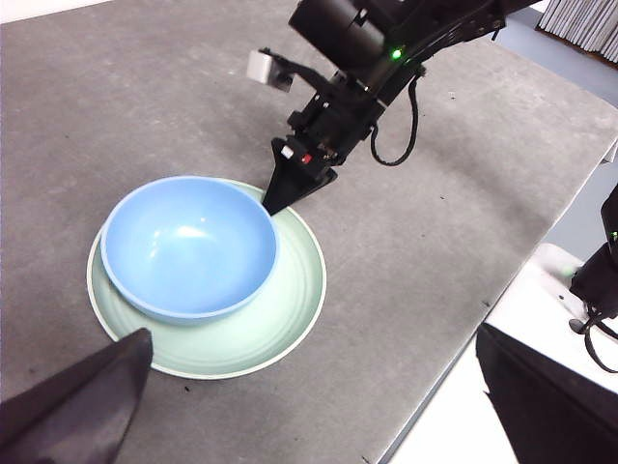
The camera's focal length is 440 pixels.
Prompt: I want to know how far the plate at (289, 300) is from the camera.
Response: 16.9 inches

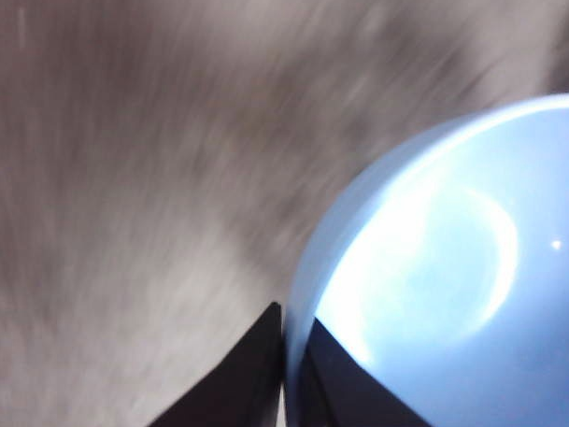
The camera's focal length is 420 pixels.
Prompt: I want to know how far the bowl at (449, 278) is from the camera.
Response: 6.7 inches

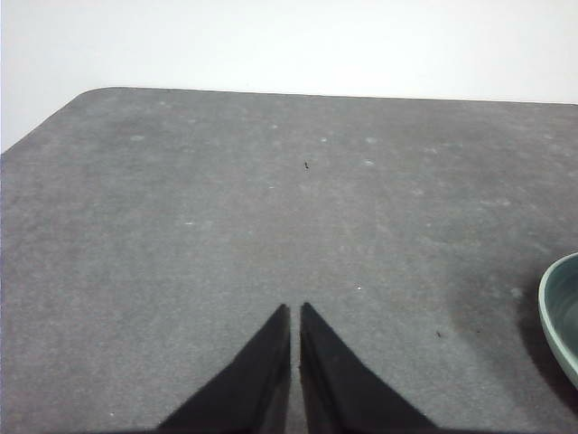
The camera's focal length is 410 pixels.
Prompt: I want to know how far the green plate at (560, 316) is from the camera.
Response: 11.3 inches

